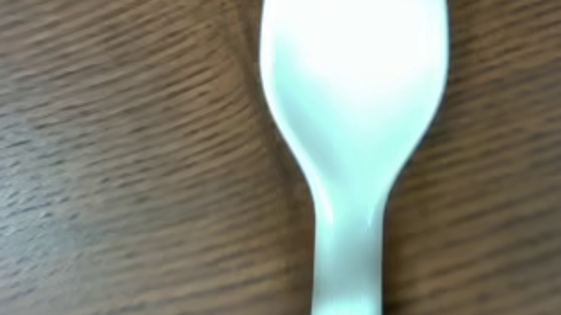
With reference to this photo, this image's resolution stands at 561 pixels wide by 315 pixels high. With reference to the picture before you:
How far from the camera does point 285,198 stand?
0.117 m

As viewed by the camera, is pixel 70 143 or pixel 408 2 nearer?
pixel 408 2

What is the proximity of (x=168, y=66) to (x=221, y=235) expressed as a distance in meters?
0.036

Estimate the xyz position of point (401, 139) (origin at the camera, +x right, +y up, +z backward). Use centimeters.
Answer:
(2.2, 0.3, -10.2)

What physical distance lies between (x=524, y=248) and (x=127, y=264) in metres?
0.081

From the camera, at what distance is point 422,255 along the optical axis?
114 mm

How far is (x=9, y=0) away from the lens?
0.120 meters

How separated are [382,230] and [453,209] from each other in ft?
0.049

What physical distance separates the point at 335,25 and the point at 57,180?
6.6 cm

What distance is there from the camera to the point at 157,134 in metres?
0.119

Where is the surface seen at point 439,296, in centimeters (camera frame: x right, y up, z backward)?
(3.2, -2.8, -11.5)

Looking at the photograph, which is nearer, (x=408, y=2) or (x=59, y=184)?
(x=408, y=2)

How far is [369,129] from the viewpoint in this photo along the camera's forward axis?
10.2cm

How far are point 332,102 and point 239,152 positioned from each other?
0.080 ft

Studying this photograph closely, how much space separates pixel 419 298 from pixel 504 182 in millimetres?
29

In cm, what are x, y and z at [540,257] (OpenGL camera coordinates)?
(5.2, -2.0, -11.1)

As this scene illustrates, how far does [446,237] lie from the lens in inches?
4.46

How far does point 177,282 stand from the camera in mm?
122

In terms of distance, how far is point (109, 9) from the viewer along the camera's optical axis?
0.117 meters

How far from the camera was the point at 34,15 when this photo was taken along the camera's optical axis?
0.119m

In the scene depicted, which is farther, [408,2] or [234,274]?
[234,274]
